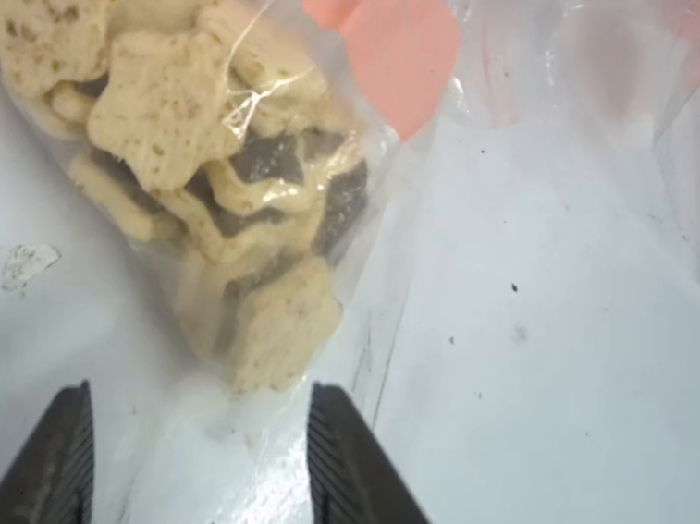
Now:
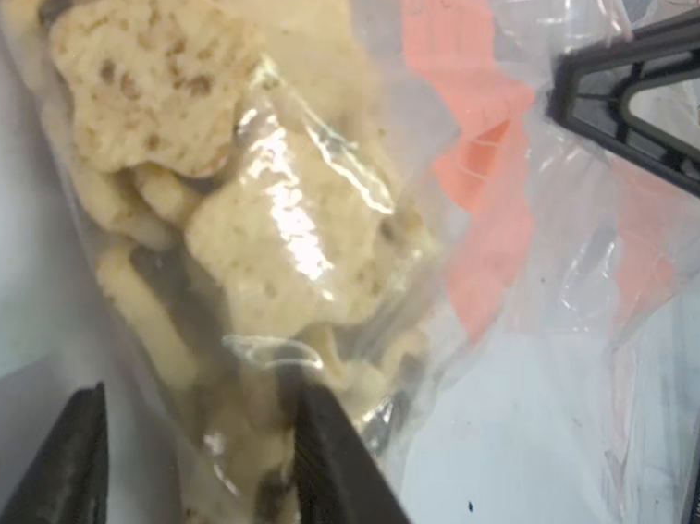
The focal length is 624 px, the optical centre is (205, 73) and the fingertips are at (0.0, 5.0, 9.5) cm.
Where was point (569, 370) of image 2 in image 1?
[637, 171]
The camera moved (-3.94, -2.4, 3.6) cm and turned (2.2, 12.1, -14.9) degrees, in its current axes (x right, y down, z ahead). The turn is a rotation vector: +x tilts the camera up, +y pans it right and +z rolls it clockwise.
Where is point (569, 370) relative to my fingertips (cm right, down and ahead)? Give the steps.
Same point in image 1: (637, 171)
Lens distortion: small
Without the rotation = (637, 171) rotated by (-2.2, -12.1, 14.9) degrees = (432, 266)
Disparity in x = 432 − 569 = -137 px
Pixels from centre = 432 − 205 = 227 px
Depth = (focal length × move right − pixels from centre × move ahead) ÷ disparity = (624 × (-3.94) − 227 × 3.6) ÷ (-137) = (-2458.56 − 817.2) ÷ (-137) = -3275.76 ÷ (-137) = 23.9 cm
Right of the camera ≈ 14.0 cm
Down from the camera ≈ 10.7 cm
From the fingertips = (right, down, depth) − fingertips = (14.0, 10.7, 23.9) − (0.0, 5.0, 9.5) = (14.0, 5.7, 14.4) cm
If I closed now, would that point be between the fingertips? no
